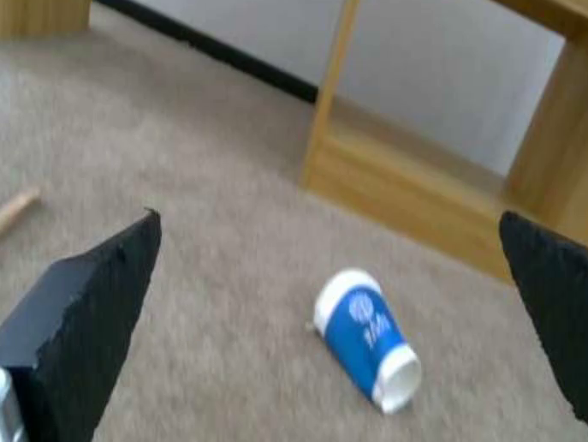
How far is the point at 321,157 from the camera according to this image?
0.84 m

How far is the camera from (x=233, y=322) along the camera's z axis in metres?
0.49

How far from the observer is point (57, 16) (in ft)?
3.50

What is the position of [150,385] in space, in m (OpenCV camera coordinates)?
(-0.134, 0.114, 0.386)

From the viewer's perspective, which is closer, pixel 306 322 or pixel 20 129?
pixel 306 322

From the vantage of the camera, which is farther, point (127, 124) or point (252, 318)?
point (127, 124)

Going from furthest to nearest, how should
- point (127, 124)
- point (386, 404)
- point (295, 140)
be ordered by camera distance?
point (295, 140), point (127, 124), point (386, 404)

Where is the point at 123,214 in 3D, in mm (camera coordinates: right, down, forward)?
(-239, -7, 586)

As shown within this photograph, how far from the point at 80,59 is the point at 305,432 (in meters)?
0.90

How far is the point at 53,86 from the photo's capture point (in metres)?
0.83

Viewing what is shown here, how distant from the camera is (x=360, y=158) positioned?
83.8 centimetres

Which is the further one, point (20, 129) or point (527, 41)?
point (527, 41)

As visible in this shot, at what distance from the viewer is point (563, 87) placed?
101.4 cm

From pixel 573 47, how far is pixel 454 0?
40.9 centimetres

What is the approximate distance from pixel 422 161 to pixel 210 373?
2.317 feet

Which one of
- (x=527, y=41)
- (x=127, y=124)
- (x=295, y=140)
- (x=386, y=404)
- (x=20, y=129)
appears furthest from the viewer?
(x=527, y=41)

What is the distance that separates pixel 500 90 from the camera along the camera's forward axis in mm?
1379

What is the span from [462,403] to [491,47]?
1.10 meters

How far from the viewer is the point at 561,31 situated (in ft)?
3.41

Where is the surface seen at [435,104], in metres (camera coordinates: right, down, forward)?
(0.480, -0.296, 1.412)

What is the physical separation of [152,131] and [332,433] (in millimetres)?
600

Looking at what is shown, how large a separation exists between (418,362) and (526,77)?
3.945 feet

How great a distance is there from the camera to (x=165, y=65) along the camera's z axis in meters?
1.17
